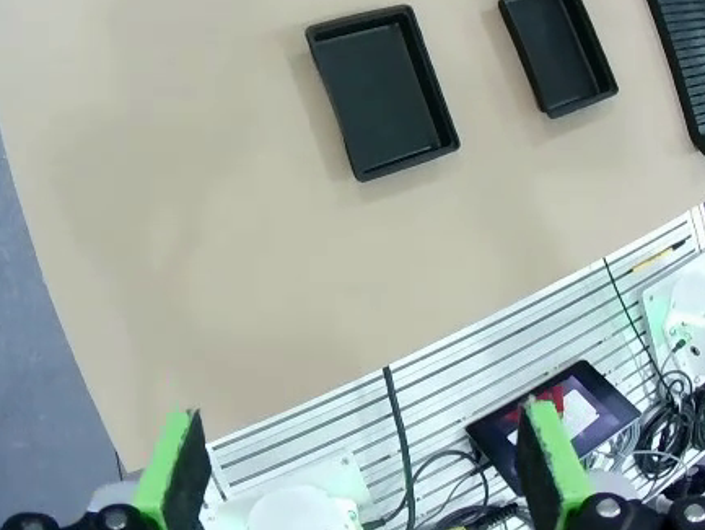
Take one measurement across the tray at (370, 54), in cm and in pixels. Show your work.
Actual size ≈ 19.3 cm
Edge pixels: (356, 15), (409, 167)
Size in pixels = √((409 − 356)² + (167 − 15)²) = 161 px
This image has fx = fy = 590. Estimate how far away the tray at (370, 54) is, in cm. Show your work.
Depth = focal length × actual size ÷ size in pixels = 590 × 19.3 ÷ 161 = 70.7 cm
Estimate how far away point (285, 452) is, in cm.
77.5
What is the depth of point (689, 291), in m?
0.950
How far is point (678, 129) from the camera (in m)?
0.848
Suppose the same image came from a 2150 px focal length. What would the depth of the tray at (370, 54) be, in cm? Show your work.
Depth = focal length × actual size ÷ size in pixels = 2150 × 19.3 ÷ 161 = 257.7 cm
